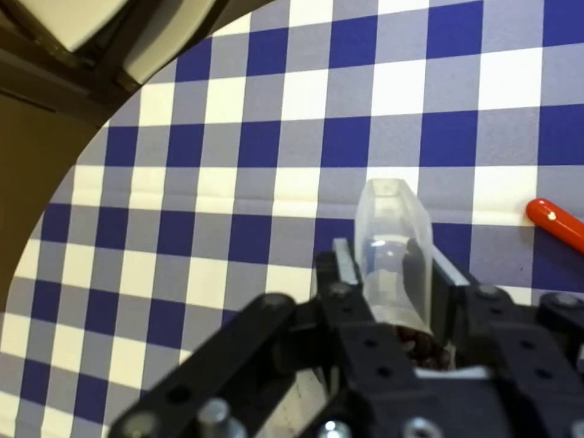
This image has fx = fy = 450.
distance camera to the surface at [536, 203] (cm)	30.0
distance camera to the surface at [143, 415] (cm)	8.4
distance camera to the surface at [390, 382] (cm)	8.5
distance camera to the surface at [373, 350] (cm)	9.4
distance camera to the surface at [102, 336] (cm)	45.5
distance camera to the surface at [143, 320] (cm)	43.7
